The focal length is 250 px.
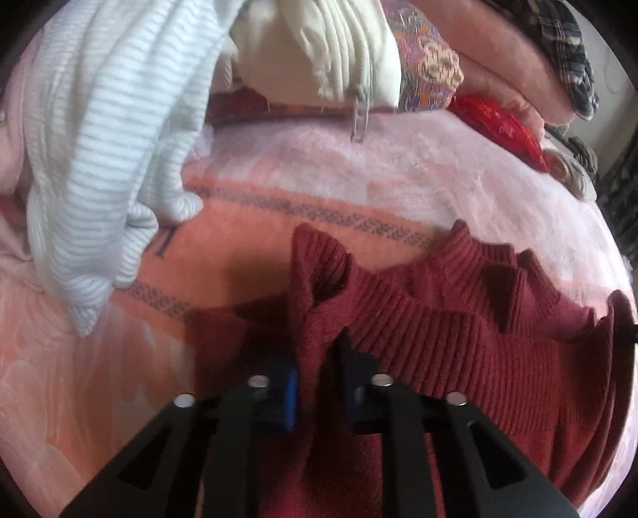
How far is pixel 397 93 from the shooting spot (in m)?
0.148

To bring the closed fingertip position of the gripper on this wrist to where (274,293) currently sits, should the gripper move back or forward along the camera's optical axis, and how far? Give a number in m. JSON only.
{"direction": "forward", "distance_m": 0.022}

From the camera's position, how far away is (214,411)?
68mm

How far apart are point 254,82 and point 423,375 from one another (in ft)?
0.731

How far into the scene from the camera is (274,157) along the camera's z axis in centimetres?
22.1

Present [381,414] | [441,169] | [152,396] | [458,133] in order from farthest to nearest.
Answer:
[458,133]
[441,169]
[152,396]
[381,414]

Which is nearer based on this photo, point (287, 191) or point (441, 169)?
point (287, 191)

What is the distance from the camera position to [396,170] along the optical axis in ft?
0.751

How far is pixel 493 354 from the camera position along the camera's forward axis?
123 mm

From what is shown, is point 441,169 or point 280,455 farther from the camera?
point 441,169

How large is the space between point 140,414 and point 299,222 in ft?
0.596

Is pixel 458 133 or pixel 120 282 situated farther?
pixel 458 133

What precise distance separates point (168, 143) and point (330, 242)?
12.3 centimetres

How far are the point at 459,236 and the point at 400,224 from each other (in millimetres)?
50

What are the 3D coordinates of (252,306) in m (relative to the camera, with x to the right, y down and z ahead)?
(-0.039, 0.021, 0.145)

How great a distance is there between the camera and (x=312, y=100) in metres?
0.151

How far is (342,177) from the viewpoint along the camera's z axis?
211 mm

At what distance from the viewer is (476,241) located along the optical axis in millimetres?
179

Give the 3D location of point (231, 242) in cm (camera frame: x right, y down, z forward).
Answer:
(-6.3, -2.2, 17.2)

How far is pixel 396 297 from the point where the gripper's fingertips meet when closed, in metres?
0.052

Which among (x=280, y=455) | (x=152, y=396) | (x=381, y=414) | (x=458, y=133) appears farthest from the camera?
(x=458, y=133)

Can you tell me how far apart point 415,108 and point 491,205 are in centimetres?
14.2

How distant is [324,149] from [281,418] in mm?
240

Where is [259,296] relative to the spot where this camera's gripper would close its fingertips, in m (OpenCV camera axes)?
(-0.037, -0.019, 0.022)

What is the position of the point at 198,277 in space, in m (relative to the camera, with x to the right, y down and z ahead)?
(-0.083, 0.004, 0.158)

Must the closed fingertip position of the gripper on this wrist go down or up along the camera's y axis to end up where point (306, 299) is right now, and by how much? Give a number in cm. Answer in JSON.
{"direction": "up", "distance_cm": 2.2}

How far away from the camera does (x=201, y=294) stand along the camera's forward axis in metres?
0.152
